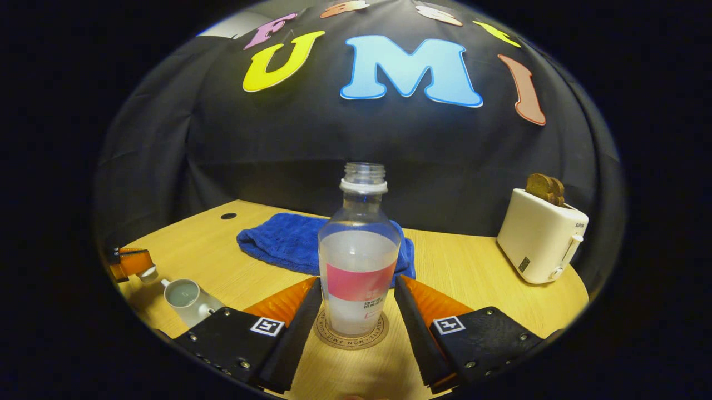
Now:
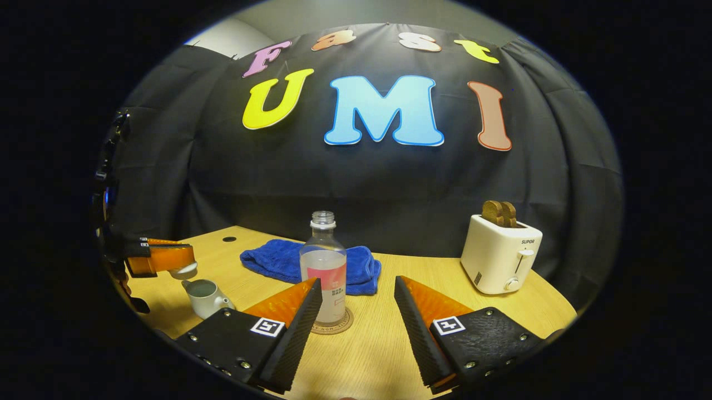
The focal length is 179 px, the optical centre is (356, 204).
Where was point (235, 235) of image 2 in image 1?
[235, 210]
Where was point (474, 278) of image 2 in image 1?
[518, 263]
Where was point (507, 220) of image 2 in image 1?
[556, 199]
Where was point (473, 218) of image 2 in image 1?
[516, 192]
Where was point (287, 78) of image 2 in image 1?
[293, 41]
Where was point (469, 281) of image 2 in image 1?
[512, 268]
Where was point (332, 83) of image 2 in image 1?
[348, 41]
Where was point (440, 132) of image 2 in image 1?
[477, 94]
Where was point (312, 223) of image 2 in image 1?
[345, 182]
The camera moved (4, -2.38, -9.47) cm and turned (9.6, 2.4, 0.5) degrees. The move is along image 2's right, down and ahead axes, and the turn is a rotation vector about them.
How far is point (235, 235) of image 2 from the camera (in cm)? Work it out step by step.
Same point in image 1: (235, 210)
Lens distortion: too large to triangulate
Depth by eye ≈ 61.8 cm
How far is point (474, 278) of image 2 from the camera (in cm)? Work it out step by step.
Same point in image 1: (518, 263)
Lens distortion: too large to triangulate
Depth by eye ≈ 29.6 cm
